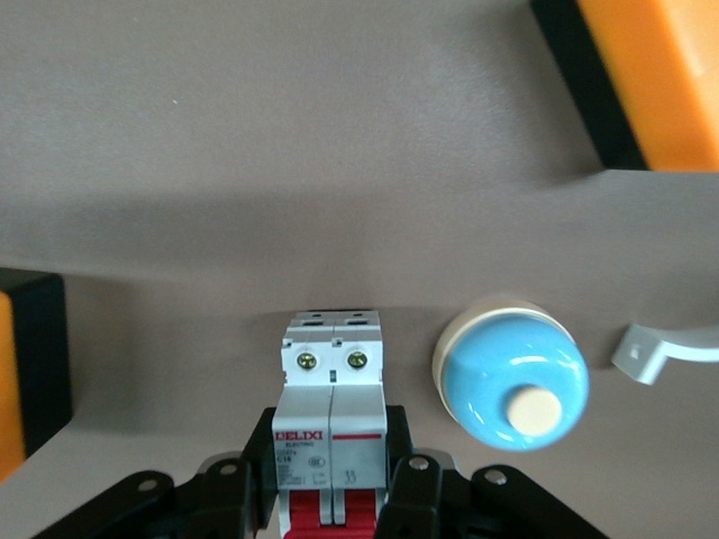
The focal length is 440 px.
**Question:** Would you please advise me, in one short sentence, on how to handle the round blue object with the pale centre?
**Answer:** Please grip it gently around its sides, as its rounded surface looks smooth and could slip.

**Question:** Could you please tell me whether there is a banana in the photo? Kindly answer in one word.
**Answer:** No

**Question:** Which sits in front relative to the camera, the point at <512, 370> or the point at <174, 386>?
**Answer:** point at <512, 370>

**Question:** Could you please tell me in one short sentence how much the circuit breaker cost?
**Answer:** I'm sorry, but the photo can't tell me what it cost.

